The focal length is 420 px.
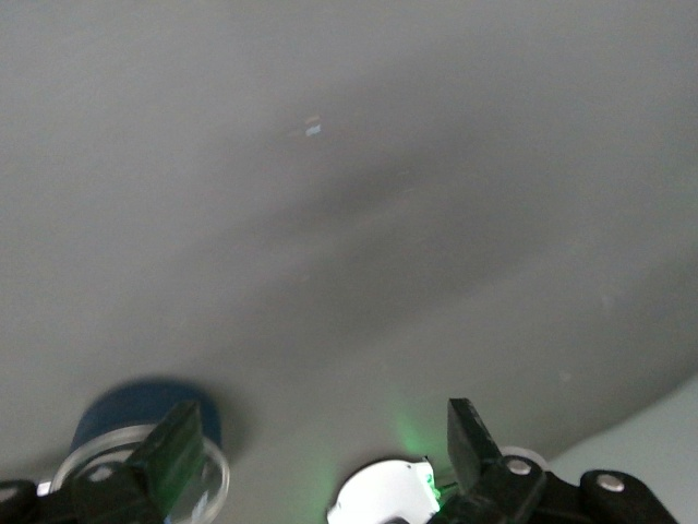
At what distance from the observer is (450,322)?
585 millimetres

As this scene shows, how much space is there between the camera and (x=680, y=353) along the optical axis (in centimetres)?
78.2

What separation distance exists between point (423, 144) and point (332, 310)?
0.727 feet

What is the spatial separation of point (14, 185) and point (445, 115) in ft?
1.369

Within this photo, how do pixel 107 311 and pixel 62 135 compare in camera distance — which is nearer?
pixel 62 135

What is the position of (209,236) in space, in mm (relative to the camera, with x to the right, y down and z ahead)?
(-148, -31, 438)

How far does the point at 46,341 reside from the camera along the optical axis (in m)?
0.434

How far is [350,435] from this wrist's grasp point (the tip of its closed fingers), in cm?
49.5

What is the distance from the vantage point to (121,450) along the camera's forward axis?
16.92 inches

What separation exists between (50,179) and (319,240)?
0.258 m

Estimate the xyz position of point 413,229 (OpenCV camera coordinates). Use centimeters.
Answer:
(7.3, -4.4, 50.5)

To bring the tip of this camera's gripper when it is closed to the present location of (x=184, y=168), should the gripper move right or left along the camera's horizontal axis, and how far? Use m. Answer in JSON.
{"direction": "left", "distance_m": 0.150}

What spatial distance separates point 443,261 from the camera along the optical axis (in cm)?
53.7

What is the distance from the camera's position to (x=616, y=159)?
0.550 m

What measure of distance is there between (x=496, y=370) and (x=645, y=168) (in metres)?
0.353

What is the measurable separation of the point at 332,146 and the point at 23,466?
509 millimetres

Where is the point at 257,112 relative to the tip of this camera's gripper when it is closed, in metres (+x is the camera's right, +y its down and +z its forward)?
(-0.079, -0.208, 0.236)

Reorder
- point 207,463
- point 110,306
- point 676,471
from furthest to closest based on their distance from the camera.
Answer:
point 676,471, point 207,463, point 110,306

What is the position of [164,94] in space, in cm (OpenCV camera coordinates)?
(-16.7, -15.2, 37.2)

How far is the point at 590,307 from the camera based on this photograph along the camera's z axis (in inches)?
25.85

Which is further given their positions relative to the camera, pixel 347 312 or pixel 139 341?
pixel 347 312

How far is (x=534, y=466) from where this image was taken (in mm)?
105

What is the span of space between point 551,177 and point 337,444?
1.554ft

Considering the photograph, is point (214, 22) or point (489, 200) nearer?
point (214, 22)

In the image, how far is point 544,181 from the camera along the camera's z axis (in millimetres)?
530

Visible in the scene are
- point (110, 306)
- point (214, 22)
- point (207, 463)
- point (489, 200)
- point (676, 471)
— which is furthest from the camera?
point (676, 471)

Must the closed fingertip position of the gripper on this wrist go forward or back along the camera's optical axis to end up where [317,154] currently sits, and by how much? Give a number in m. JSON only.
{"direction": "forward", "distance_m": 0.270}
